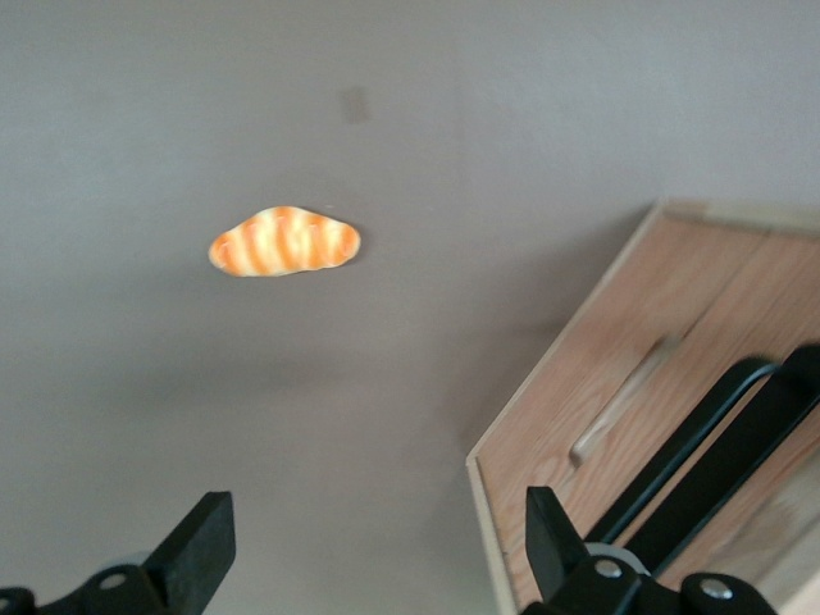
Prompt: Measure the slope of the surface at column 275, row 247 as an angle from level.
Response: approximately 4 deg

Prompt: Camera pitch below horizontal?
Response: approximately 75 deg

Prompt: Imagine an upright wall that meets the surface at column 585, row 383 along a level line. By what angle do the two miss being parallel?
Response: approximately 1 deg

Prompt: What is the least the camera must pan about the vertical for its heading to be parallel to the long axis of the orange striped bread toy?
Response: approximately 85 deg

